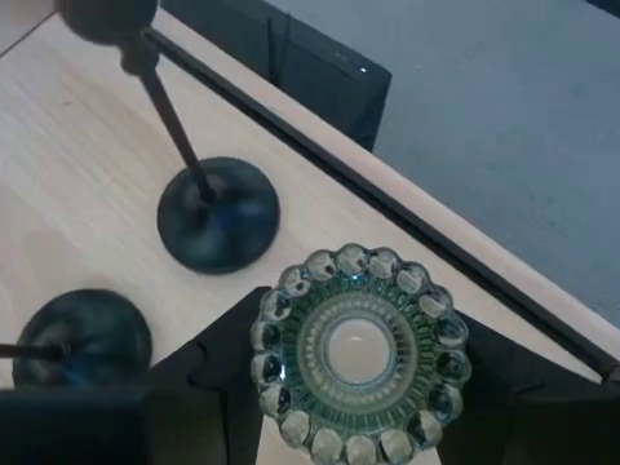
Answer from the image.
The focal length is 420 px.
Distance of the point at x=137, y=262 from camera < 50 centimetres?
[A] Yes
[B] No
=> [A] Yes
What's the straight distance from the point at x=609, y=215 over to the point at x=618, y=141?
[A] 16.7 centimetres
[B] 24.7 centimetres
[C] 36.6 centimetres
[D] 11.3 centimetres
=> [B] 24.7 centimetres
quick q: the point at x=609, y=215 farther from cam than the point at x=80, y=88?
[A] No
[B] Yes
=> [B] Yes
